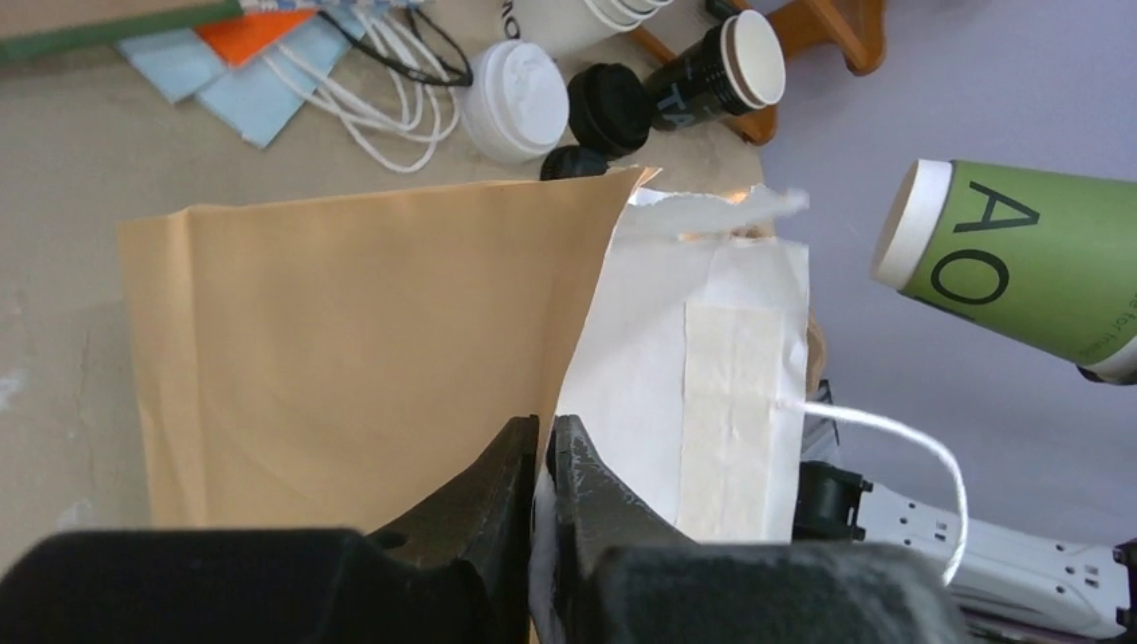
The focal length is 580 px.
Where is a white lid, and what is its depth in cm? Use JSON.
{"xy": [917, 207], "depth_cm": 24.8}
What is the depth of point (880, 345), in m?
0.78
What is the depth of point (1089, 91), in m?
0.57
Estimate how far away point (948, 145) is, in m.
0.67
